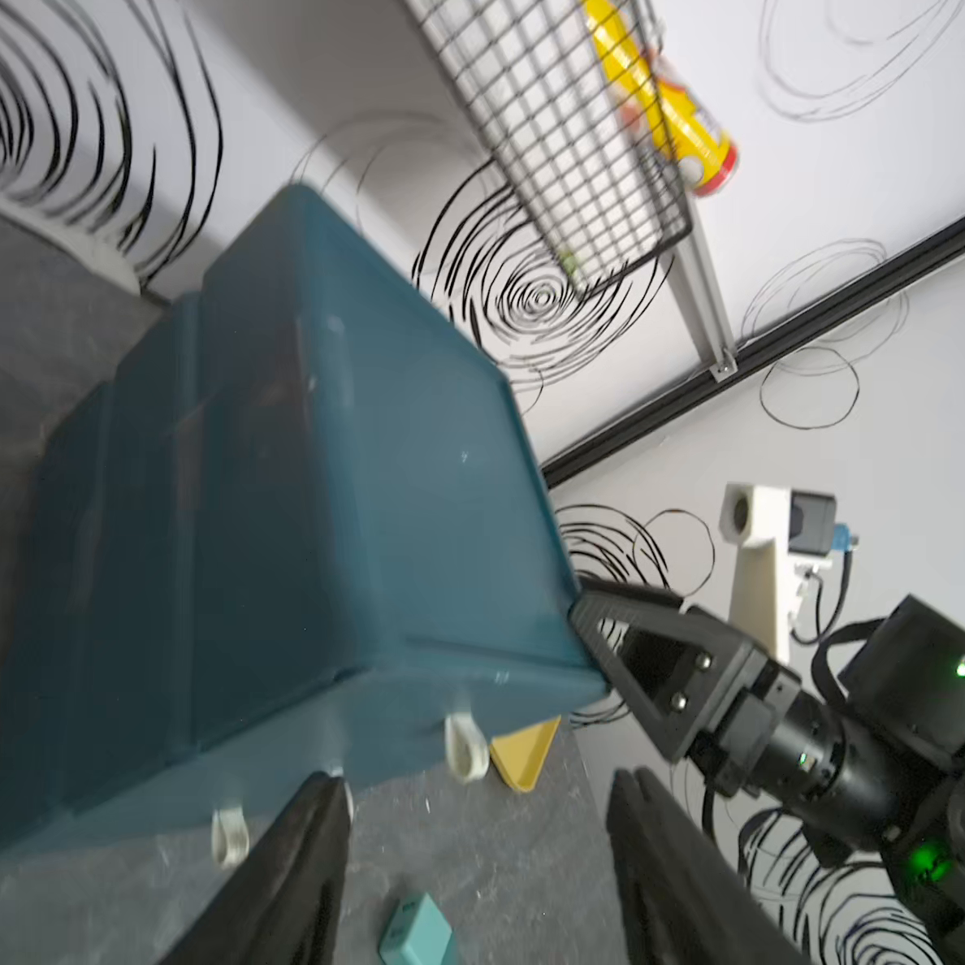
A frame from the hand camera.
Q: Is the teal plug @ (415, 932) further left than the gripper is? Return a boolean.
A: true
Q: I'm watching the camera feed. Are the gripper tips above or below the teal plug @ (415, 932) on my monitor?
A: above
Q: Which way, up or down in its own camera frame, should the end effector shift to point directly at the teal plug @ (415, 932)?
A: down
